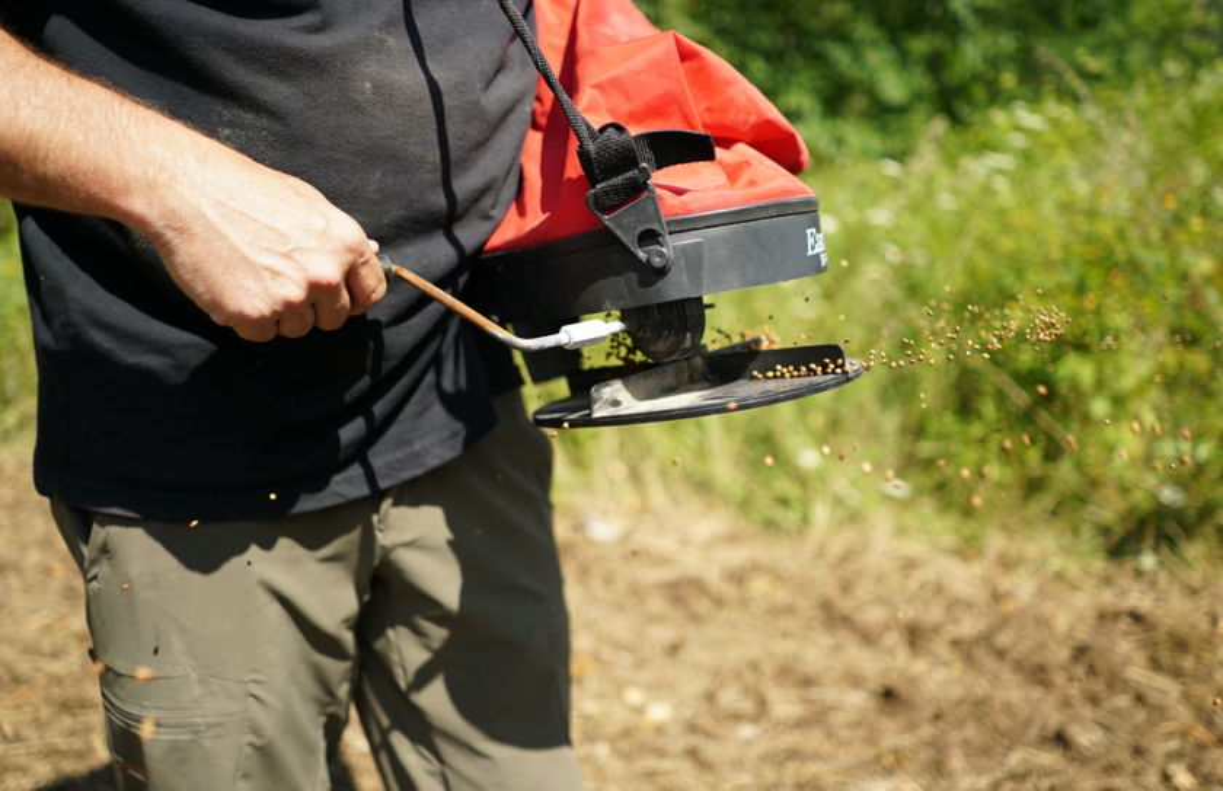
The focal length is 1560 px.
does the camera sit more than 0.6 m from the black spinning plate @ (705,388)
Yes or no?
yes
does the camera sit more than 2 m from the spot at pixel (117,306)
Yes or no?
no
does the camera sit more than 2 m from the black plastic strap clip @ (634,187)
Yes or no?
no
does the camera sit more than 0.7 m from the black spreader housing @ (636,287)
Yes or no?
yes
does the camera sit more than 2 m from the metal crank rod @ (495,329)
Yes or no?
no
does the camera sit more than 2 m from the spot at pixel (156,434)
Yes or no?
no
